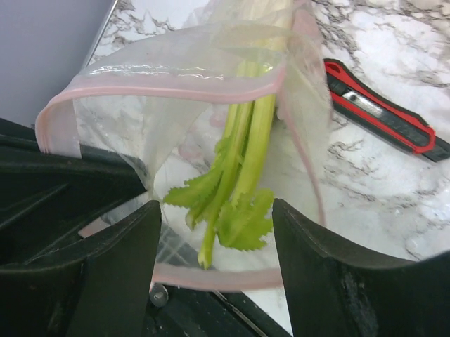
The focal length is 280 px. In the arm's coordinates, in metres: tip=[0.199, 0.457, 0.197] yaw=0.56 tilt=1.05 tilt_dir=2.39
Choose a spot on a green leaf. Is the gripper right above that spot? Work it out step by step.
Green leaf: pixel (242, 224)
Spot straight below the gripper: (285, 204)
Offset right in the picture ≈ -0.015 m
Offset up in the picture ≈ -0.015 m
Picture right, in the arm's axes = (cos(yaw), sin(yaw)) = (cos(0.56), sin(0.56)) = (0.847, 0.531)
Picture up, in the arm's axes = (-sin(yaw), cos(yaw)) = (-0.531, 0.847)
Move = offset right × picture right + offset up × picture up = -0.015 × (0.847, 0.531) + (-0.015) × (-0.531, 0.847) = (-0.005, -0.021) m
New position = tip + move = (0.199, 0.457) + (-0.005, -0.021) = (0.194, 0.436) m
Distance to move = √((-0.005)² + (-0.021)²) = 0.022 m
Lined up (within 0.02 m)? 0.022 ≥ 0.02, so no
